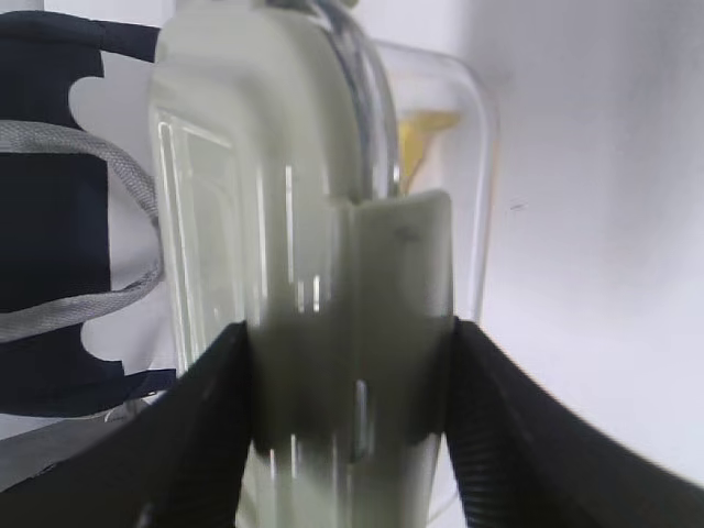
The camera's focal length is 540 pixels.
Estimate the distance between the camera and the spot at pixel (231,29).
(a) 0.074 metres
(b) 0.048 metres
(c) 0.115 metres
(c) 0.115 metres
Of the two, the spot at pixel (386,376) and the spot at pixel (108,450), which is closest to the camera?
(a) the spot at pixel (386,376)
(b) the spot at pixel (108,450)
(b) the spot at pixel (108,450)
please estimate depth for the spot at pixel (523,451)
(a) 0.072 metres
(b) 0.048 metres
(a) 0.072 metres
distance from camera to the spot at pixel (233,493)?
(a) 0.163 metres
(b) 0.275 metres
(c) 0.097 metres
(c) 0.097 metres
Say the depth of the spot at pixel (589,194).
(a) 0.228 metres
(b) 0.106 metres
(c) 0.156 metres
(a) 0.228 metres
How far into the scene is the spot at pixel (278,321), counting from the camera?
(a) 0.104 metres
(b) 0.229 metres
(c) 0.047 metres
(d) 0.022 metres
(a) 0.104 metres
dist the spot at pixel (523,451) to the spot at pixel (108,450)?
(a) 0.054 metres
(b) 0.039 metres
(a) 0.054 metres
